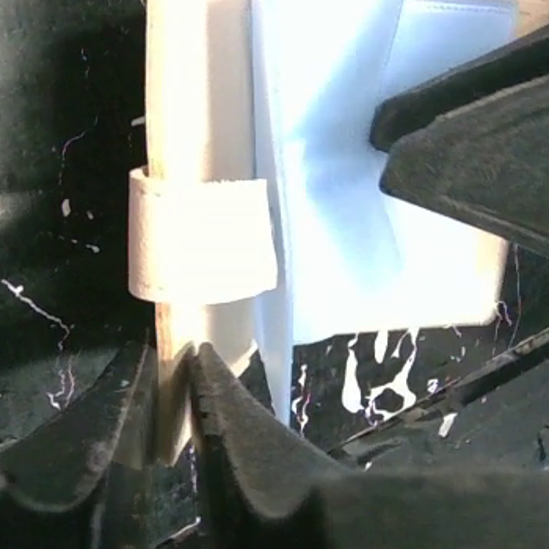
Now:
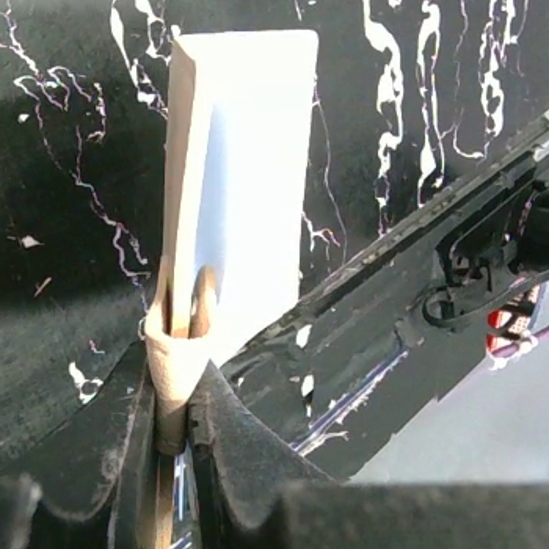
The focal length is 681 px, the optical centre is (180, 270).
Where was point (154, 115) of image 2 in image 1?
hidden
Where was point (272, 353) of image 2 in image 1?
[408, 439]
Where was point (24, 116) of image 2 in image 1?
hidden
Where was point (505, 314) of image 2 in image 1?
out of view
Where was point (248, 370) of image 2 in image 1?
[378, 455]
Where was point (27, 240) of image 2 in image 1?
hidden
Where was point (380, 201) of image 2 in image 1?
out of view
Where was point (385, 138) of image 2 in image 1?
out of view
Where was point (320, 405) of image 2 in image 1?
hidden
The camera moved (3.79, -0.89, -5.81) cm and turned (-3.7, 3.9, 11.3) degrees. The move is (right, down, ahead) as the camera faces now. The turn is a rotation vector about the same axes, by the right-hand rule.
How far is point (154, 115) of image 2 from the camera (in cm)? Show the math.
In image 1: hidden, so can't triangulate
Estimated depth: about 26.2 cm
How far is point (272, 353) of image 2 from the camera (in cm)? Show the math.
In image 1: (408, 439)
Lens distortion: small
Corrected for the turn = (408, 439) rotated by (3.7, -3.9, -11.3) degrees = (379, 349)
Disparity in x = 379 - 272 = 107 px
Pixels from centre = 379 - 180 = 199 px
Depth = (focal length * move right - pixels from centre * move ahead) / disparity = (681 * 3.79 - 199 * (-5.81)) / 107 = (2580.99 - (-1156.19)) / 107 = 3737.18 / 107 = 34.9 cm
